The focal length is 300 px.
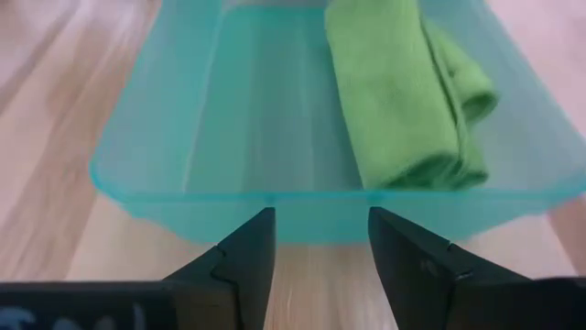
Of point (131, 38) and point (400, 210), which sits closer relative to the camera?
point (400, 210)

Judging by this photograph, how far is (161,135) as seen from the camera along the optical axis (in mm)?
209

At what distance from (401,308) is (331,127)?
14.9cm

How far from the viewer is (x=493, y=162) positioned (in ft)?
0.642

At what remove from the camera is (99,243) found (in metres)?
0.168

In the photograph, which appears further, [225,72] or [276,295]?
[225,72]

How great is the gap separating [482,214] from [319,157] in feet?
0.337

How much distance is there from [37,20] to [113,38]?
0.302ft

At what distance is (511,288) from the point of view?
1.83 inches

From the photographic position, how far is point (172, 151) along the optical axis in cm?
20.2

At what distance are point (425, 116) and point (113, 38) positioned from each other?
0.285 metres

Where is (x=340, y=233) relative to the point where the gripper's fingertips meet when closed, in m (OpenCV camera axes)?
(0.016, 0.020, 0.061)

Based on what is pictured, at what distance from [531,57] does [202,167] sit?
30.0 cm

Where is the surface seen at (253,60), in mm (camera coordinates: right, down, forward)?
(-35, -92, 258)

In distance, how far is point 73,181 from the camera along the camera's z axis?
192mm

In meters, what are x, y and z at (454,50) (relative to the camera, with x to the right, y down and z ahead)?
(0.099, -0.071, 0.181)

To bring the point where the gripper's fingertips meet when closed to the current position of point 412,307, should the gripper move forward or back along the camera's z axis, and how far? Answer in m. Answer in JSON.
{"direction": "back", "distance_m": 0.033}

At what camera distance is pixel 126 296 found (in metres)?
0.035

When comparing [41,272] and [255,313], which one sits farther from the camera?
[41,272]

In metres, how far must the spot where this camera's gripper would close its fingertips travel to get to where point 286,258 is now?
0.065

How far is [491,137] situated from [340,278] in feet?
0.484

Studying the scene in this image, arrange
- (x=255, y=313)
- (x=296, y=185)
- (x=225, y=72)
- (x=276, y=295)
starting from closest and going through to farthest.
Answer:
(x=255, y=313)
(x=276, y=295)
(x=296, y=185)
(x=225, y=72)

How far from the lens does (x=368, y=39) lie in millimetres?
196

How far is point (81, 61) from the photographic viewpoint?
0.848 feet

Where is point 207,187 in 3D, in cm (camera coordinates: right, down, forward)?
(-5.4, 1.3, 18.7)

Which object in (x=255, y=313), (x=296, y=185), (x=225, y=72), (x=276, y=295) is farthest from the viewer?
(x=225, y=72)

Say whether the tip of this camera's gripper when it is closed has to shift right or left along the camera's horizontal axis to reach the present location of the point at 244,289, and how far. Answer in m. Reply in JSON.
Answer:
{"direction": "left", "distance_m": 0.021}
